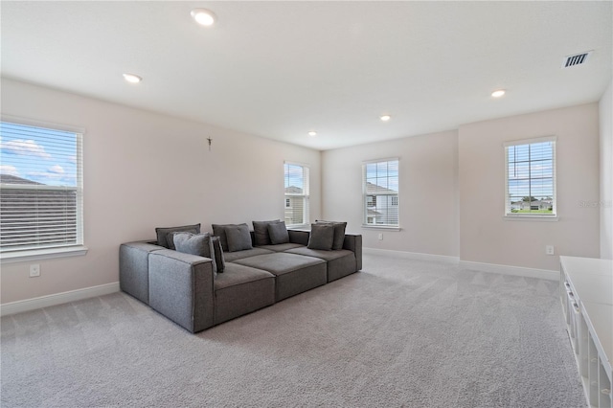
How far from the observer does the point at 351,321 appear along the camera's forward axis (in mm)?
2750

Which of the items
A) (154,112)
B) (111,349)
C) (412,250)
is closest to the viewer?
(111,349)

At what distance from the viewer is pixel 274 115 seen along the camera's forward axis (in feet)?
13.9

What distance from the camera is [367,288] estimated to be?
3.76 meters

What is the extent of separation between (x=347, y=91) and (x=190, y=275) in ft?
8.47

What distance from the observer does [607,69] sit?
2.84 m

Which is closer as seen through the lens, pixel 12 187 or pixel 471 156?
pixel 12 187

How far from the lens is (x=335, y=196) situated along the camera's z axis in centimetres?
684

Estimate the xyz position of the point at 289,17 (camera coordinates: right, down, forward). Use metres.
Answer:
(-0.12, -1.30, 2.01)

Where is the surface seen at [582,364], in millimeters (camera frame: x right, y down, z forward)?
(1715, 996, 1787)

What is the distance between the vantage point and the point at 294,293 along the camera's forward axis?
3.49m

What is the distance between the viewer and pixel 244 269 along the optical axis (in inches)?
127

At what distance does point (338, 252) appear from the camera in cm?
444

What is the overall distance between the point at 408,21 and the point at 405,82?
112cm

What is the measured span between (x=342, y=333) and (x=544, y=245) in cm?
357

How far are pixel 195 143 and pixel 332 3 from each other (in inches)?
130

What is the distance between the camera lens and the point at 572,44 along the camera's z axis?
236 centimetres

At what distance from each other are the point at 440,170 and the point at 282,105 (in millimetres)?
3249

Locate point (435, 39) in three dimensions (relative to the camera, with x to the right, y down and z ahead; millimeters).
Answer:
(1020, -1300, 2279)

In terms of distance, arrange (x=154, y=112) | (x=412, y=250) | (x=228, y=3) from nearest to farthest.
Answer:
(x=228, y=3) < (x=154, y=112) < (x=412, y=250)

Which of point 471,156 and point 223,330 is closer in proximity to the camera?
point 223,330

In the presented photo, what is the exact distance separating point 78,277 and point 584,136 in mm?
6672

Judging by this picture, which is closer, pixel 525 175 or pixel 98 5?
pixel 98 5
